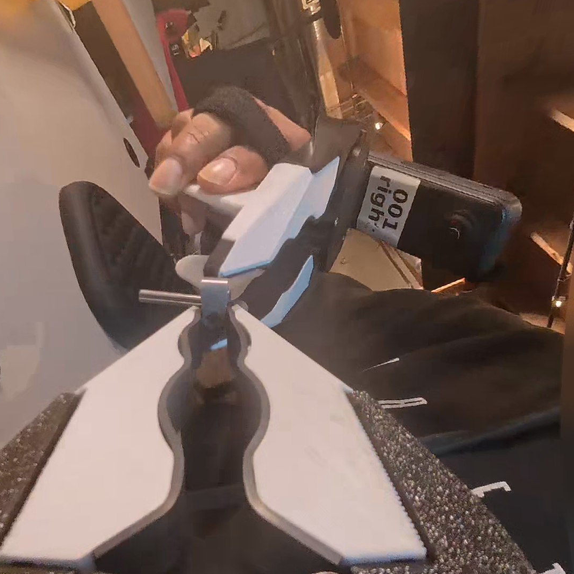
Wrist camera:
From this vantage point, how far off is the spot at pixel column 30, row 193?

0.238 m.

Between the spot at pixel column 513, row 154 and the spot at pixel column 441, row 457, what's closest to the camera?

The spot at pixel column 441, row 457.

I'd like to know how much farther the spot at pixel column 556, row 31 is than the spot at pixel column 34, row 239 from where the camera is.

3.617 m.

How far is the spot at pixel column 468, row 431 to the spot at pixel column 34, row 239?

0.274 m.

